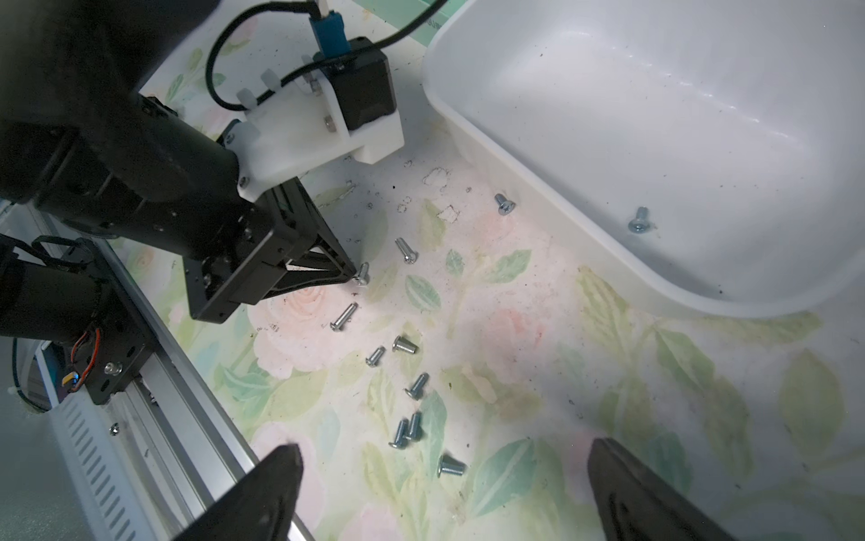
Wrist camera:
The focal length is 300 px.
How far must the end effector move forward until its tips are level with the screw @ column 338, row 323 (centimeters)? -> 13.6 centimetres.
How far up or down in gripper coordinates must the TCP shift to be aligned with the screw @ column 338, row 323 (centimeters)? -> Down: 4.9 centimetres.
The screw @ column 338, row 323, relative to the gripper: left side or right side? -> Left.
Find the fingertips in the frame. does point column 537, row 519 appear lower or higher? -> Lower.
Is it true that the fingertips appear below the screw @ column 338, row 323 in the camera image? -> Yes.
